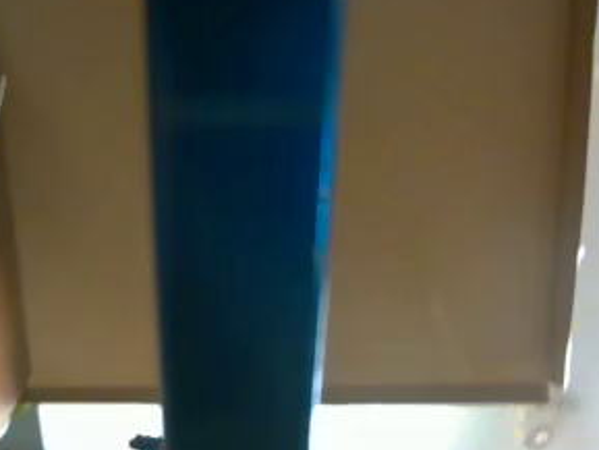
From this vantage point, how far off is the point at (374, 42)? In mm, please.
873 millimeters.

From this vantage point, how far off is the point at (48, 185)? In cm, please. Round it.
90 centimeters.

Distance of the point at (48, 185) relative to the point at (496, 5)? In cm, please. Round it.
63 centimeters.

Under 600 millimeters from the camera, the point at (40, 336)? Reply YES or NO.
NO.

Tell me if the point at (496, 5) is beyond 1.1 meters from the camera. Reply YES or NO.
NO.

